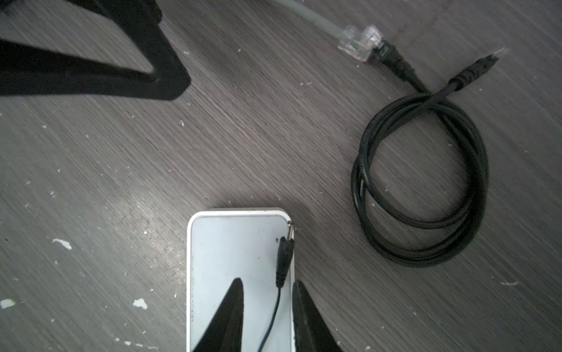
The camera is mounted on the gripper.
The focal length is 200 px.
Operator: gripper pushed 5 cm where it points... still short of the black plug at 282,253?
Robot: No.
